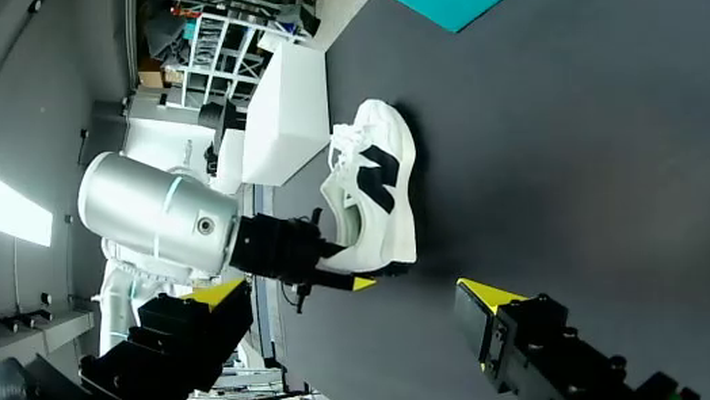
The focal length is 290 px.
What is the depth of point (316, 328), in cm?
68.8
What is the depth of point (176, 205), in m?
0.249
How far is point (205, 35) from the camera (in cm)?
296.6
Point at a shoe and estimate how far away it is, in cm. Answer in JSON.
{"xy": [365, 191], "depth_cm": 38.0}
